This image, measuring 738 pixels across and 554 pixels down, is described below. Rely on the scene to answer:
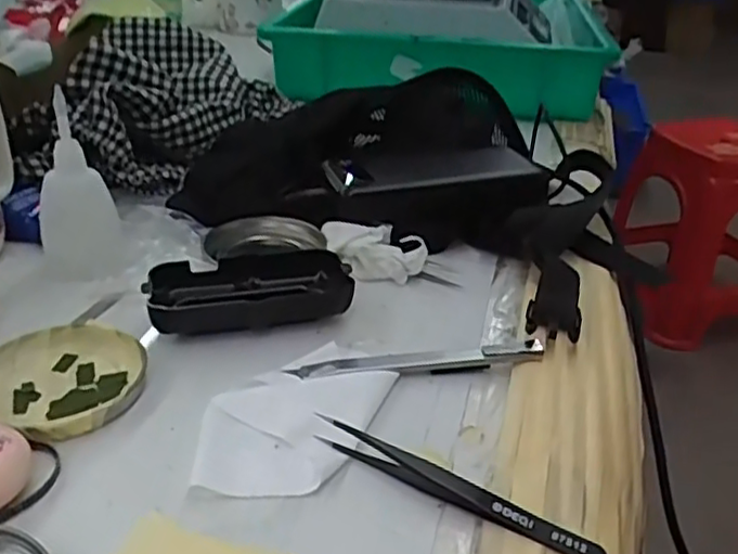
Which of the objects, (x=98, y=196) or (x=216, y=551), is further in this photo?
(x=98, y=196)

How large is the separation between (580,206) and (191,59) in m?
0.374

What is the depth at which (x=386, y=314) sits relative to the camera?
1.412ft

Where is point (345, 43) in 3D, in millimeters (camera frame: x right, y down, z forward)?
(-23, -231, 730)

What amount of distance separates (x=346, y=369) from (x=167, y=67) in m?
0.416

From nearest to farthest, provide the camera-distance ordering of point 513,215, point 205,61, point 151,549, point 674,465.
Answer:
point 151,549 → point 513,215 → point 205,61 → point 674,465

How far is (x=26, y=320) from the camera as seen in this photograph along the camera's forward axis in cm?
44.8

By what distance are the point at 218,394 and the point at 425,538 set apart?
0.404 feet

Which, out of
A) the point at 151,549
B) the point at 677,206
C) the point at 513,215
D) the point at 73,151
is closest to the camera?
the point at 151,549

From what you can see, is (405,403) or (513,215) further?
(513,215)

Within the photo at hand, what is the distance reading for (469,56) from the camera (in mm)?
759

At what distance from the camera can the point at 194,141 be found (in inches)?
23.07

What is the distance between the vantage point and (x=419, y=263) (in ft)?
1.526

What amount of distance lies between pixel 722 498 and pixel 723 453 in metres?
0.079

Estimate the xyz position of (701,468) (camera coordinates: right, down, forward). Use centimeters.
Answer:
(59.7, 34.4, 129.6)

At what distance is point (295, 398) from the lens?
0.356 m

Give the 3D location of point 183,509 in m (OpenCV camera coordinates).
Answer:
(-0.074, 0.093, 0.298)

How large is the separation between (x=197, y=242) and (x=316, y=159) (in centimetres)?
14.0

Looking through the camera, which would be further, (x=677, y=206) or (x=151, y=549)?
(x=677, y=206)

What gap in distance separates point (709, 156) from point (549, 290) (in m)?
1.537

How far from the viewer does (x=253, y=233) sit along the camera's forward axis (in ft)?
1.650

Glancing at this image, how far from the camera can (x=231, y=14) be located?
3.582 ft

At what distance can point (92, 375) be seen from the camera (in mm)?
371
